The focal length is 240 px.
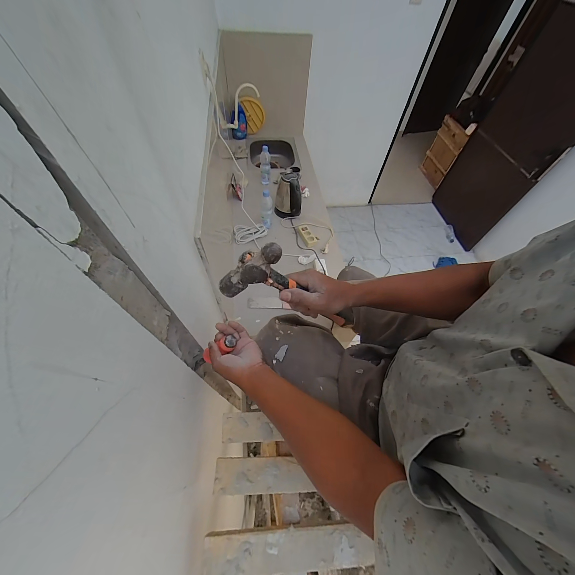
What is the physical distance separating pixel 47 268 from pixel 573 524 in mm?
331

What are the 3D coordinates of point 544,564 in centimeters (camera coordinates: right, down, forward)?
(12.4, 13.3, 11.8)

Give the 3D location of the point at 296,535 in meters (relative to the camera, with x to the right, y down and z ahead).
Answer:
(0.016, 0.420, 0.414)

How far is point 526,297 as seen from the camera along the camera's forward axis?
0.725ft

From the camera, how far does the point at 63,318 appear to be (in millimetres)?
184

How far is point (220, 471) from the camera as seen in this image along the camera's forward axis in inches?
18.07

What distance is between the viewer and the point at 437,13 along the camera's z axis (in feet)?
5.537

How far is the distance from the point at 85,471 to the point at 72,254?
178mm

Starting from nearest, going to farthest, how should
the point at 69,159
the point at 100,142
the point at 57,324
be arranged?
the point at 57,324 → the point at 69,159 → the point at 100,142

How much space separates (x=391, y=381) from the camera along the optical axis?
0.359 m

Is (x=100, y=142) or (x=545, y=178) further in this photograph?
(x=545, y=178)

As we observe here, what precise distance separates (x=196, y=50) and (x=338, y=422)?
1.068 meters

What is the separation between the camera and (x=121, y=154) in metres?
0.280

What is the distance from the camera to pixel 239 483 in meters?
0.447

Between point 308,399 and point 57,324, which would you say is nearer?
point 57,324

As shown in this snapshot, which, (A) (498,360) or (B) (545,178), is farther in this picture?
(B) (545,178)

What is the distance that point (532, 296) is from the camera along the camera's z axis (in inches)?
8.52

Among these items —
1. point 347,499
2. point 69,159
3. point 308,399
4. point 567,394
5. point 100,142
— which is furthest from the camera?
point 308,399

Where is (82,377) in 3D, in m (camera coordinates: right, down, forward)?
(-0.168, 0.074, 0.200)

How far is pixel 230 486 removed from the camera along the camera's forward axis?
17.43 inches

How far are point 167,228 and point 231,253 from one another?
3.021 ft

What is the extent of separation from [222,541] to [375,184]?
9.479ft

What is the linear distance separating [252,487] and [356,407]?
0.246 meters
